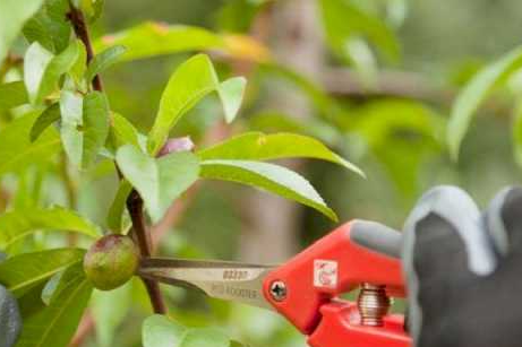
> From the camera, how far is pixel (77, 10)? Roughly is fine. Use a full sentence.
In camera coordinates, pixel (77, 10) has a depth of 0.78 metres.
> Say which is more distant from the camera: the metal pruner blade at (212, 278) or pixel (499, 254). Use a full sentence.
Seen from the camera, of the metal pruner blade at (212, 278) and pixel (499, 254) the further one is the metal pruner blade at (212, 278).
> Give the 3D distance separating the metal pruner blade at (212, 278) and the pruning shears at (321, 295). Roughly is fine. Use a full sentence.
The 3D distance between the metal pruner blade at (212, 278) and the pruning shears at (321, 295) comes to 0.05 metres.
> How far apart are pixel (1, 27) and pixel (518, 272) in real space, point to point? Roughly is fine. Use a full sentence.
The vector from pixel (1, 27) to pixel (518, 272) has a length of 0.19 metres.
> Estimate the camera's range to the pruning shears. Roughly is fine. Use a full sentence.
From the viewpoint of this photo, the pruning shears is 0.78 metres away.
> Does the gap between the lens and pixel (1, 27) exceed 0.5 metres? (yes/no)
yes
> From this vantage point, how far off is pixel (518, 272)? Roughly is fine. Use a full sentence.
Pixel (518, 272) has a depth from the camera of 0.69 metres.
